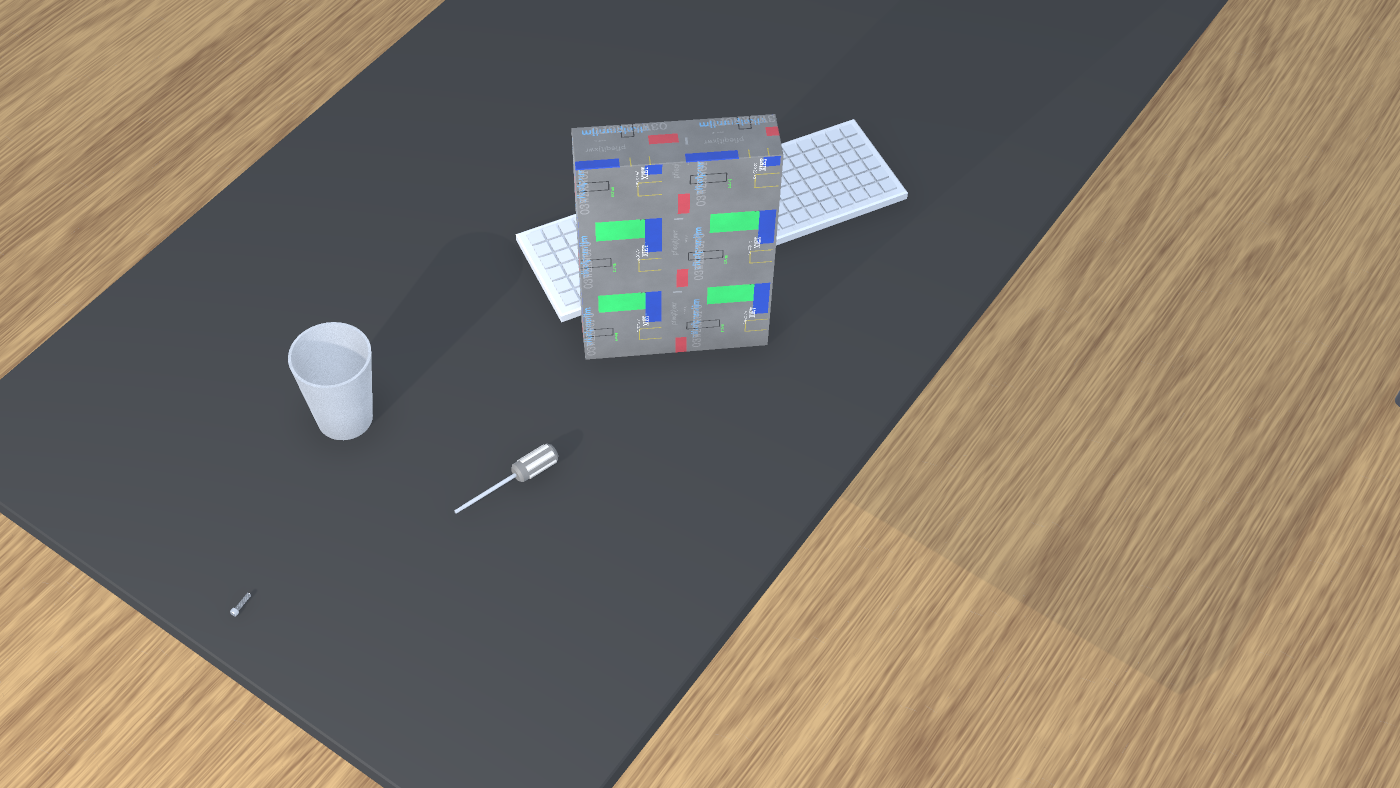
the depth at the surface at [201, 473]?
a. 1.83 m
b. 3.39 m
c. 6.29 m
a
What's the length of the vector from the screwdriver @ [524, 469] to the box @ [676, 233]?
a. 0.29 m
b. 0.80 m
c. 0.57 m
d. 0.40 m
a
Could you check if the cup @ [332, 365] is closer to the camera than 3 m?
a. Yes
b. No
a
What's the camera's distance to the surface at [76, 331]?
a. 1.15 m
b. 1.93 m
c. 0.41 m
d. 0.69 m
b
Is the box @ [676, 233] out past 0.76 m from the camera?
a. No
b. Yes
b
What is the distance between the surface at [746, 233] and the cup @ [332, 365], measured point to point?
a. 0.45 m
b. 0.26 m
c. 0.15 m
d. 0.78 m
a
How far does the camera sit from the screwdriver @ [524, 469]?
a. 3.00 m
b. 1.10 m
c. 1.82 m
c
